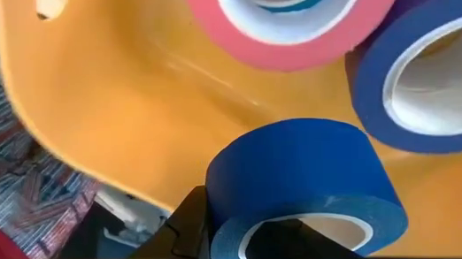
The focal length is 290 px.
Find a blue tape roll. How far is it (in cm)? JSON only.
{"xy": [298, 169], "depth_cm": 7.7}
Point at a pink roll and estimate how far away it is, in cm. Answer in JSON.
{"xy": [287, 41], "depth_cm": 8.9}
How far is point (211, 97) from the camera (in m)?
0.163
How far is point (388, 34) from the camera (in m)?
0.089
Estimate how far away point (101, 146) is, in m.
0.125
